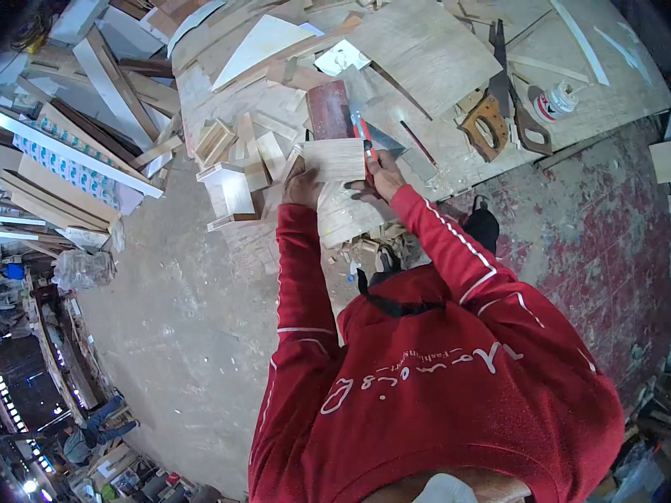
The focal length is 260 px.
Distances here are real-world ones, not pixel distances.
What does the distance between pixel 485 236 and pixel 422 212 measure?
0.805 m

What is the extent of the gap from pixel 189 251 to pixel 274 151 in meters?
1.380

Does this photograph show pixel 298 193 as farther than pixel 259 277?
No

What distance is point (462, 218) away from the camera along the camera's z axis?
1.091 metres

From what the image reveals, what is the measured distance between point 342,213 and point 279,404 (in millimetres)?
440

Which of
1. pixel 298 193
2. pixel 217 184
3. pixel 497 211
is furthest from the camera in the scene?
pixel 497 211

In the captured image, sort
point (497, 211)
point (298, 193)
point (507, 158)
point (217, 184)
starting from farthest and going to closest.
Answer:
point (497, 211) → point (217, 184) → point (507, 158) → point (298, 193)

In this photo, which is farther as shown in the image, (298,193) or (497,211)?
(497,211)

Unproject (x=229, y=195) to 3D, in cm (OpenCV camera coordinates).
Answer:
(-28.0, -15.0, 63.5)

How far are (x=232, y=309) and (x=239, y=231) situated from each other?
39.74 inches

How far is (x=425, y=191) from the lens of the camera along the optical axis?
0.548 meters

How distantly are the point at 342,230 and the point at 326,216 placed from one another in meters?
0.051

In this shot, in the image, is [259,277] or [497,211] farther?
[497,211]

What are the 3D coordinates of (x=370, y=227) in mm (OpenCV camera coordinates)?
(81, -56, 589)

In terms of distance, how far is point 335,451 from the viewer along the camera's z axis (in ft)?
0.561

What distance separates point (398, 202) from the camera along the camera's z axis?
427 millimetres

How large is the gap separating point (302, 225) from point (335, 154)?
16.1 centimetres

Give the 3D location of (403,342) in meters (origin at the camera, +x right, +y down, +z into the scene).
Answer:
(0.085, 0.113, 0.300)

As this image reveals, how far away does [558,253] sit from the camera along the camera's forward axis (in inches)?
39.36

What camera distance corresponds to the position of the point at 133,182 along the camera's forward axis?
1.615 m

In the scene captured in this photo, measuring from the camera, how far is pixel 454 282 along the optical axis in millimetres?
353

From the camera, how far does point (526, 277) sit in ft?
3.494

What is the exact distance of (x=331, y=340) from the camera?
396 mm
